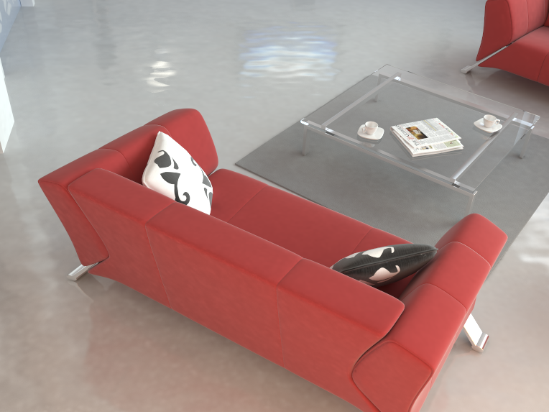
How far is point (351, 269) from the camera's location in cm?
233

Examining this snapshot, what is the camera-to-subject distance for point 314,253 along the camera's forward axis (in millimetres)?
2865

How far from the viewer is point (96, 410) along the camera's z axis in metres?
2.62

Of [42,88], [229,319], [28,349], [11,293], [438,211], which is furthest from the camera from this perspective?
[42,88]

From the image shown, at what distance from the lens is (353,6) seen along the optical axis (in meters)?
6.41

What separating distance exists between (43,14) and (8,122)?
6.76 ft

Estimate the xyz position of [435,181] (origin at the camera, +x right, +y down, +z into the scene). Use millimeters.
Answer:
(927, -140, 3645)

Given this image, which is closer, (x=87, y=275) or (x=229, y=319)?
(x=229, y=319)

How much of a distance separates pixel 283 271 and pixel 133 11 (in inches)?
177

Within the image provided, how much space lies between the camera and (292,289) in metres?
2.19

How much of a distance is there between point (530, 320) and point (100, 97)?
329 centimetres

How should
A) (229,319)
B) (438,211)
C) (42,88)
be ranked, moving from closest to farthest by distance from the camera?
(229,319) < (438,211) < (42,88)

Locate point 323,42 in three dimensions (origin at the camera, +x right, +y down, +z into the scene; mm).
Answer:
(438, -1452, 5692)

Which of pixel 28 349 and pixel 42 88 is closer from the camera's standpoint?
pixel 28 349

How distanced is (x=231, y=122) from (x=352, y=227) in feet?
5.87

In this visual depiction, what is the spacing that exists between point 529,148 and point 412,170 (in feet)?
3.93

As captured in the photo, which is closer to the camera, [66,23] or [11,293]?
[11,293]

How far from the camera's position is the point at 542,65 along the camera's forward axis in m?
4.79

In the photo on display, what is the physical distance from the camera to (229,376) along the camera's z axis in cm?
278

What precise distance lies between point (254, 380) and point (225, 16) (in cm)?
418

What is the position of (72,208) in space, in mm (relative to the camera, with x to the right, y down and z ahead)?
(-847, 13, 2700)

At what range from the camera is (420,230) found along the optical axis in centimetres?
362

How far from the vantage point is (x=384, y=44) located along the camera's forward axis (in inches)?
225
